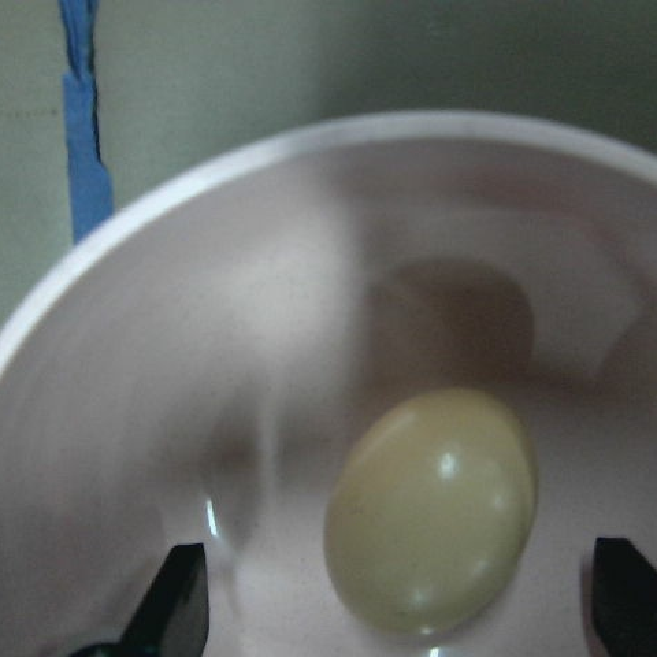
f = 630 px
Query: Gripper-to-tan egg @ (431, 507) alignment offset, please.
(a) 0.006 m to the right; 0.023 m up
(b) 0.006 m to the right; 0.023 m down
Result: (a)
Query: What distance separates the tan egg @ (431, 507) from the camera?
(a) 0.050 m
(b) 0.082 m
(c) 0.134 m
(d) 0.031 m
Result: (c)
